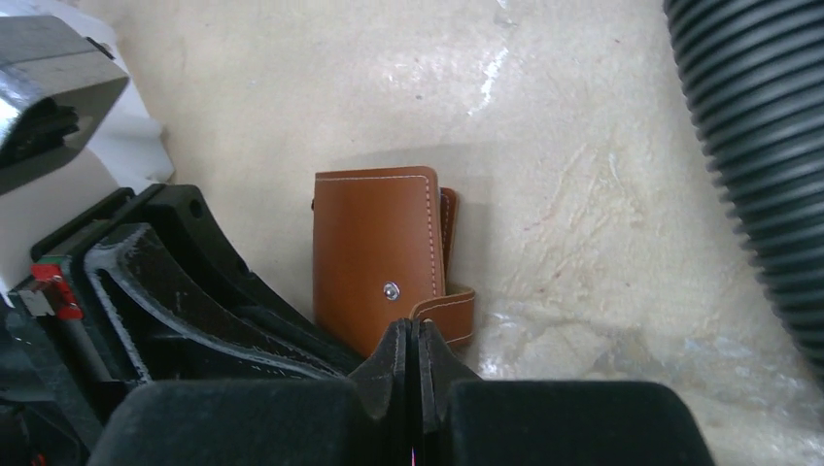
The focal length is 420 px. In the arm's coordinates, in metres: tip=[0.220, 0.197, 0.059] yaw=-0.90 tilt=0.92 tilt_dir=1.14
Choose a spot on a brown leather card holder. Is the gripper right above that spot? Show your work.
Brown leather card holder: at (385, 211)
Going straight down, the gripper lands at: (450, 301)
Offset right in the picture ≈ -0.027 m
Offset up in the picture ≈ 0.037 m
Picture right, in the arm's axes = (cos(yaw), sin(yaw)) = (cos(-0.90), sin(-0.90)) = (0.622, -0.783)
Picture up, in the arm's axes = (-sin(yaw), cos(yaw)) = (0.783, 0.622)
Move = offset right × picture right + offset up × picture up = -0.027 × (0.622, -0.783) + 0.037 × (0.783, 0.622) = (0.012, 0.044) m
New position = tip + move = (0.220, 0.197) + (0.012, 0.044) = (0.232, 0.241) m
Distance to move = √(0.012² + 0.044²) = 0.046 m
Lined up (within 0.02 m)? 0.046 ≥ 0.02, so no
